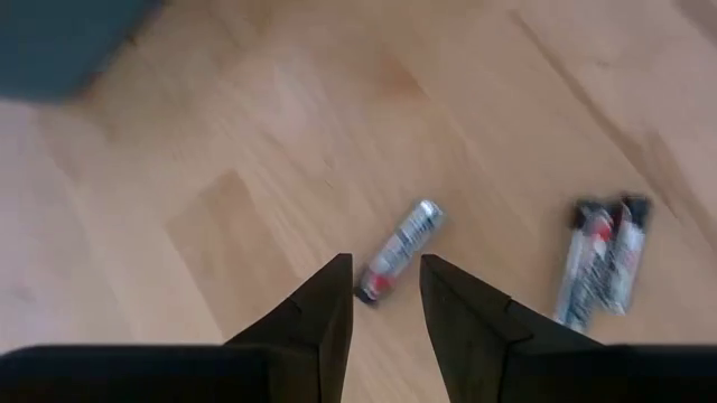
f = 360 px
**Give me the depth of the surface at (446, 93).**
15.7cm

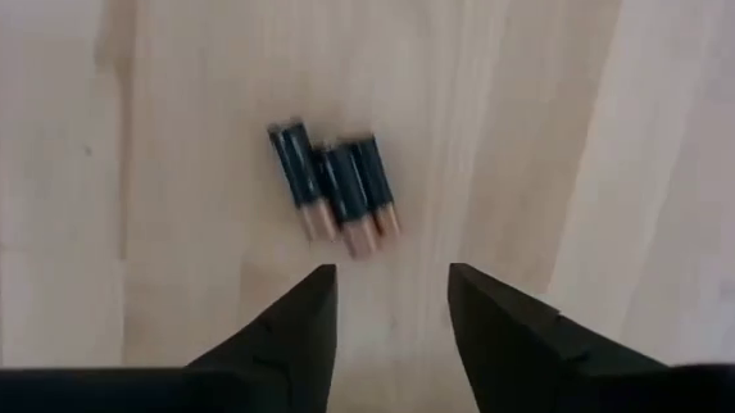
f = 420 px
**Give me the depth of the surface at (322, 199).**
16.2cm

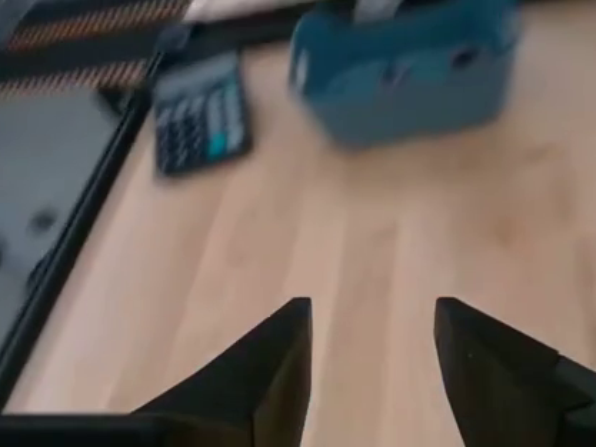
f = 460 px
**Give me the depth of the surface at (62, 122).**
269.4cm

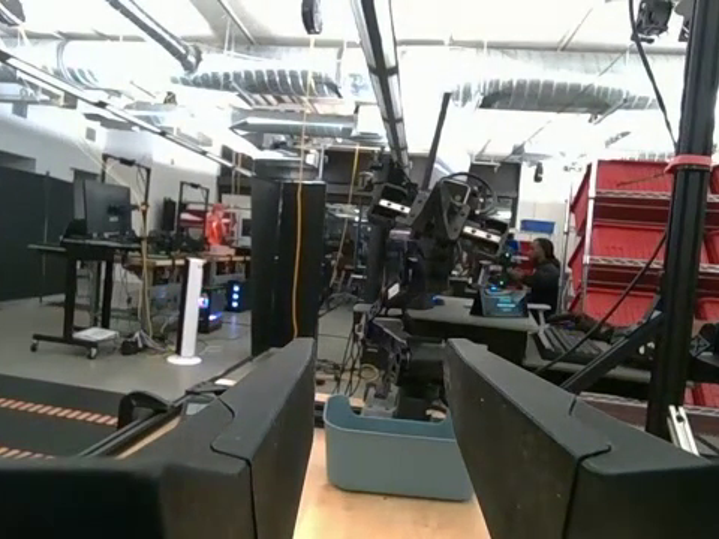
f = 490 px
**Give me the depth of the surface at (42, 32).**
424.5cm

